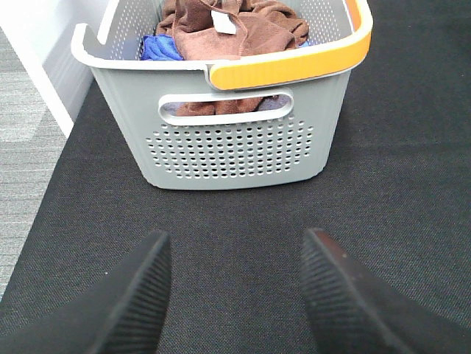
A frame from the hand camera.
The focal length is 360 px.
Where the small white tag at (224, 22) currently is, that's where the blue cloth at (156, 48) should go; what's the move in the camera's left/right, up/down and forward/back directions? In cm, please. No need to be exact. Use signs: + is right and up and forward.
[9, 2, -3]
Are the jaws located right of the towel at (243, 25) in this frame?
nope
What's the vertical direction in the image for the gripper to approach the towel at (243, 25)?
up
